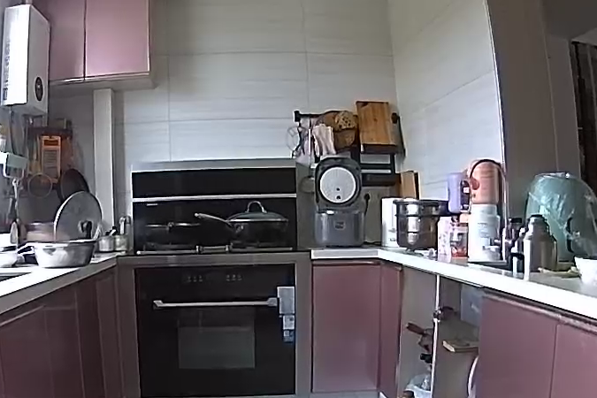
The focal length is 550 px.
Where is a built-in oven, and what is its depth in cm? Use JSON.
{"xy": [218, 338], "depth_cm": 257.9}
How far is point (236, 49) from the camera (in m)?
2.952
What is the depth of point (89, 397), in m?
2.000
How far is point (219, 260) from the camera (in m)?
2.522
